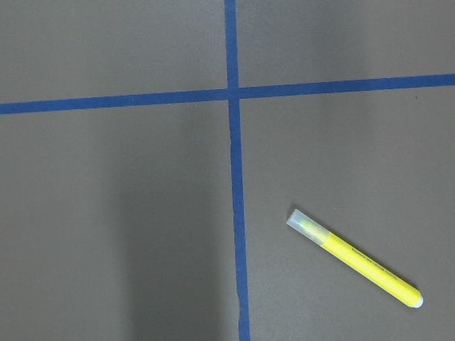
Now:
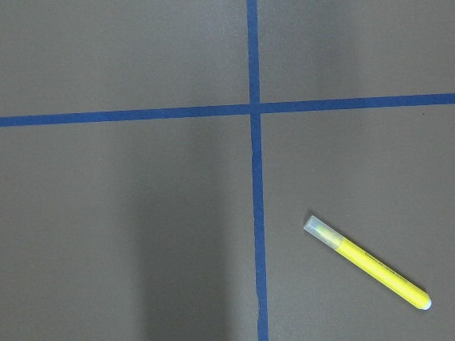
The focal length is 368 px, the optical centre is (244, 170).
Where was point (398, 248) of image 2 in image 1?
[388, 243]
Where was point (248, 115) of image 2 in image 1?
[225, 101]
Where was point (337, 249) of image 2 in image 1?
[322, 245]
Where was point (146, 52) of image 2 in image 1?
[113, 33]
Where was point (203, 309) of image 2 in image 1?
[181, 309]
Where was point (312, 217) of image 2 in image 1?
[296, 211]
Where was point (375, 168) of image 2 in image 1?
[364, 157]
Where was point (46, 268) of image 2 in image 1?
[14, 267]
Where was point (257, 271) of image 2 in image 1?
[238, 268]
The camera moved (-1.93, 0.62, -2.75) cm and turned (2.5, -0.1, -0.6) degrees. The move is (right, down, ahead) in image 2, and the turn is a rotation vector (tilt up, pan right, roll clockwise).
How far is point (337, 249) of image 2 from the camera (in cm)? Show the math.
Same point in image 1: (322, 245)
Lens distortion: small
With the camera's turn undone = (322, 245) rotated by (-2.5, 0.1, 0.6) degrees = (323, 263)
Shift in x = 323 - 337 = -14 px
Pixels from centre = 323 - 244 = 79 px
Depth = (focal length · move right - pixels from centre · move ahead) / shift = (368 · (-1.93) - 79 · (-2.75)) / (-14) = (-710.24 - (-217.25)) / (-14) = -492.99 / (-14) = 35.2 cm
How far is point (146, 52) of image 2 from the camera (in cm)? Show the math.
Same point in image 1: (113, 33)
Lens distortion: small
With the camera's turn undone = (113, 33) rotated by (-2.5, 0.1, 0.6) degrees = (117, 50)
Shift in x = 117 - 146 = -29 px
Pixels from centre = 117 - 244 = -127 px
Depth = (focal length · move right - pixels from centre · move ahead) / shift = (368 · (-1.93) - (-127) · (-2.75)) / (-29) = (-710.24 - 349.25) / (-29) = -1059.49 / (-29) = 36.5 cm
